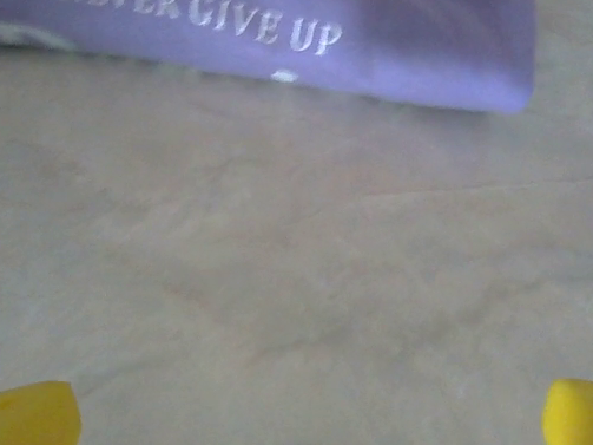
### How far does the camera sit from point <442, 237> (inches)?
Roughly 7 in

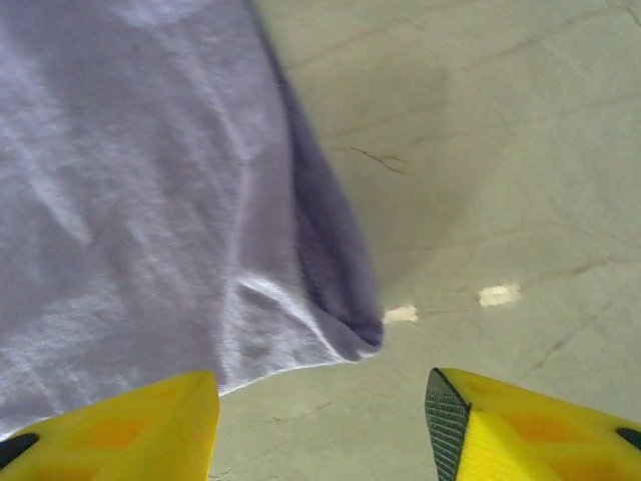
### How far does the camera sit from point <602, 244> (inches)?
Roughly 4 in

